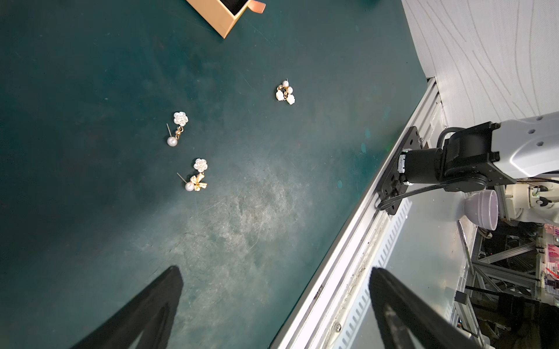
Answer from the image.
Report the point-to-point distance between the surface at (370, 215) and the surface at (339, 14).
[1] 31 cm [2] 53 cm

1

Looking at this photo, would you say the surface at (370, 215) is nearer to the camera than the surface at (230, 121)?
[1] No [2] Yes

1

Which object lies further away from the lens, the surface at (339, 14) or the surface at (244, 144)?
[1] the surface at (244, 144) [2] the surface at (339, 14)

2

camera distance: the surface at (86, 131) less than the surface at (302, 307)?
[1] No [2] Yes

2

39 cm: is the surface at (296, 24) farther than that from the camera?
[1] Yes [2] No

2

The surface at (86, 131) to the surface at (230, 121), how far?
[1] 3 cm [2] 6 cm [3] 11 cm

3

